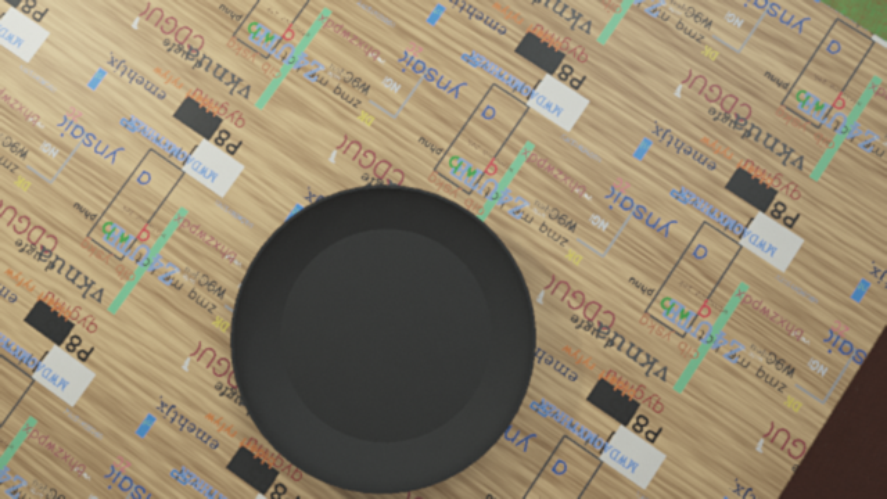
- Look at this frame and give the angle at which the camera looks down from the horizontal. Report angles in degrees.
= 85
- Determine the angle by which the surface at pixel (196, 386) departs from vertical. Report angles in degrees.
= 90
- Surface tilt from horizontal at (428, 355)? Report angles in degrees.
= 0
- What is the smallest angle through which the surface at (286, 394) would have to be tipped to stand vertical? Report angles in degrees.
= 63
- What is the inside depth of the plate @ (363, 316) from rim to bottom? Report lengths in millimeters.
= 18
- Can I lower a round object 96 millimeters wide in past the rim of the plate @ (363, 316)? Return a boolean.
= True
